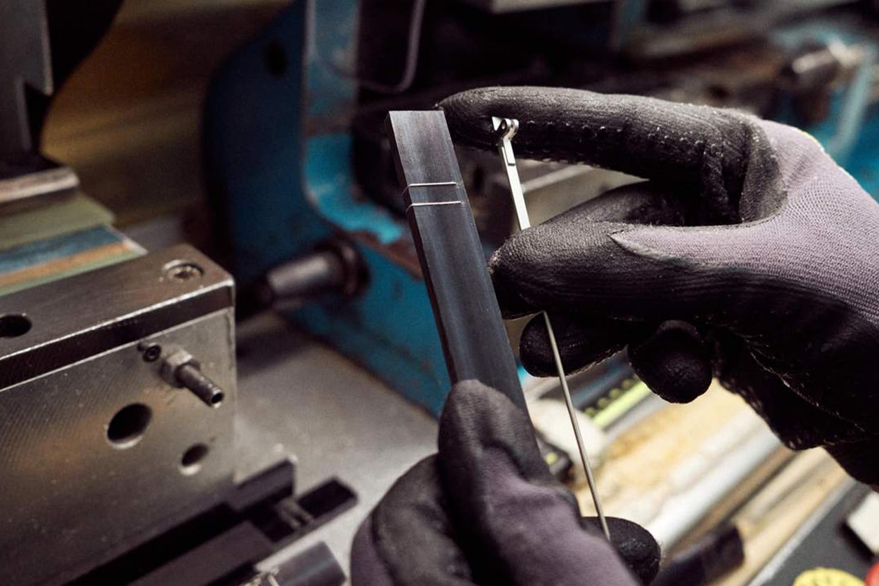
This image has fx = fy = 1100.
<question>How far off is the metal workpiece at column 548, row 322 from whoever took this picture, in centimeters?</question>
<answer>29.7 cm</answer>
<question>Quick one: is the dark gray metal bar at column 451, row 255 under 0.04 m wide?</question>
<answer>yes</answer>
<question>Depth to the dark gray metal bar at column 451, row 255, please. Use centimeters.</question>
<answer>27.8 cm</answer>
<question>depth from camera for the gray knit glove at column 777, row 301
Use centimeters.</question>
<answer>28.9 cm</answer>
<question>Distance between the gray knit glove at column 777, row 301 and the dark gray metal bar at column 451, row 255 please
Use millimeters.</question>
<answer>87 mm</answer>
